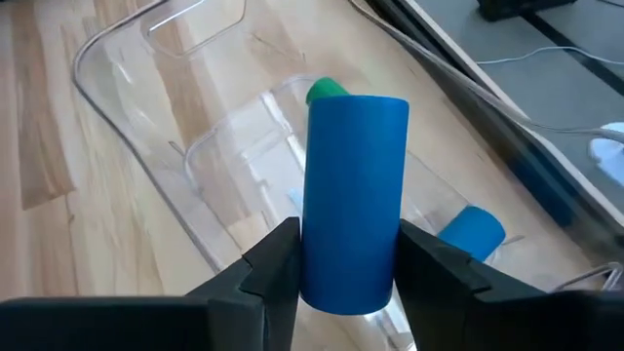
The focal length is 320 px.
**Question:** Judging by the image, how wide do you think the blue cylinder near column 356, row 195 is? Round it. Spell it out.
**Answer:** three centimetres

**Question:** How far from the blue block near column 471, row 232 is the blue cylinder near column 356, row 195? Round it. Spell it out.
**Answer:** fourteen centimetres

**Question:** I'm trying to figure out if the blue cylinder near column 356, row 195 or the blue block near column 471, row 232 is closer to the camera. Which?
**Answer:** the blue cylinder

**Question:** So how long's the blue cylinder near column 356, row 195? Round it. Spell it out.
**Answer:** six centimetres

